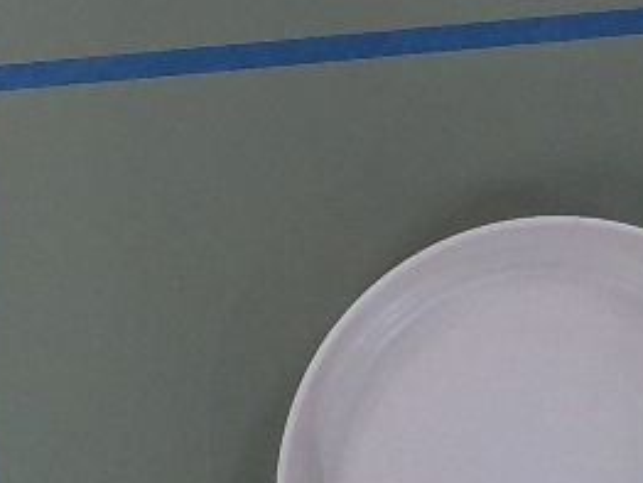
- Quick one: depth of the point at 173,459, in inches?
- The point at 173,459 sits about 17.3 in away.
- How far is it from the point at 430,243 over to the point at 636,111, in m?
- Roughly 0.093 m.
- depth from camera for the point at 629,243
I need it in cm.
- 42.4 cm or so.
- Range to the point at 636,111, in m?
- About 0.445 m from the camera.
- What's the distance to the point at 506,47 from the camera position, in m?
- That's 0.442 m.
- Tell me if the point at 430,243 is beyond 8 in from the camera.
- Yes.
